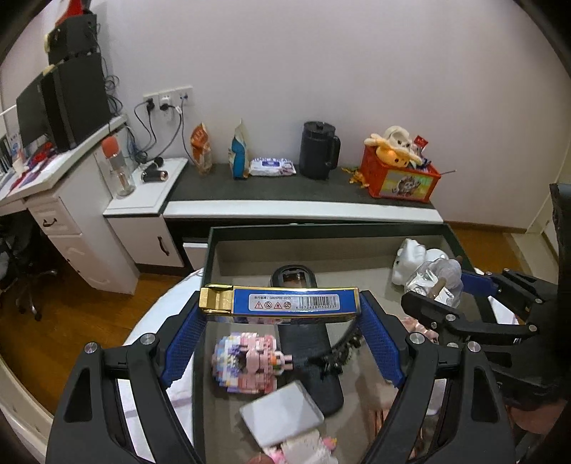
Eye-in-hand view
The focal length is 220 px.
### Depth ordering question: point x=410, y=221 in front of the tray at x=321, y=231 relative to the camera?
no

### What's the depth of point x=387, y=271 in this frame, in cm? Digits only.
23.4

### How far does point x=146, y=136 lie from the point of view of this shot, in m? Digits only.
0.832

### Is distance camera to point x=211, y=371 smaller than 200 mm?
yes

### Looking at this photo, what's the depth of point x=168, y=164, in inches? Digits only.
35.4

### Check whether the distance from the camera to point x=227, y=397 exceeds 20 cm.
no

